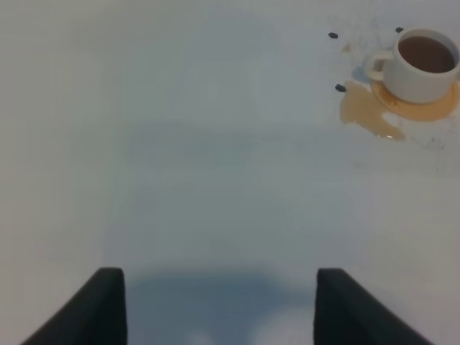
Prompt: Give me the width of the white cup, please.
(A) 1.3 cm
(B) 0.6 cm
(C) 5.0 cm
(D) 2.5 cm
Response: (C) 5.0 cm

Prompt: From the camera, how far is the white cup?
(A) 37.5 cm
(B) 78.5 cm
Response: (A) 37.5 cm

